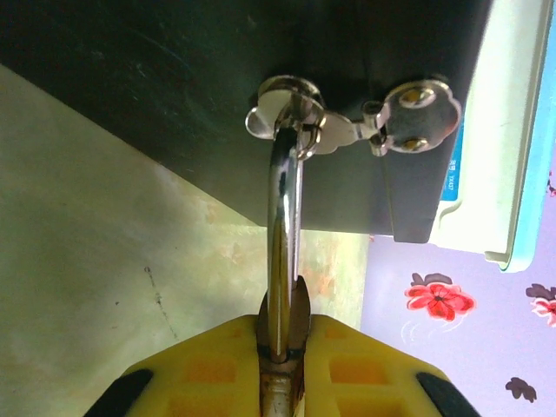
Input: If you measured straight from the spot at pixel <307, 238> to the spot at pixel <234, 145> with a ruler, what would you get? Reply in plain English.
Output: distance from the spot at pixel <307, 238> to the spot at pixel <234, 145> is roughly 19.3 cm
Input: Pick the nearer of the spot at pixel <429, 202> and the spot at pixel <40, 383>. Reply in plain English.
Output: Between the spot at pixel <40, 383> and the spot at pixel <429, 202>, the nearer to the camera turns out to be the spot at pixel <40, 383>.
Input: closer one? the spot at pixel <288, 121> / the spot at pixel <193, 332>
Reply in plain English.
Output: Depth-wise, of the spot at pixel <288, 121> and the spot at pixel <193, 332>, the nearer is the spot at pixel <288, 121>.
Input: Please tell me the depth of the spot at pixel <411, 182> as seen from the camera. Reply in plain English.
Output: Relative to the camera, the spot at pixel <411, 182> sits at a depth of 9.2 cm.
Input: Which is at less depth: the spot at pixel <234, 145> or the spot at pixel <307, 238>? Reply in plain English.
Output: Checking the spot at pixel <234, 145> against the spot at pixel <307, 238>, the one with less depth is the spot at pixel <234, 145>.
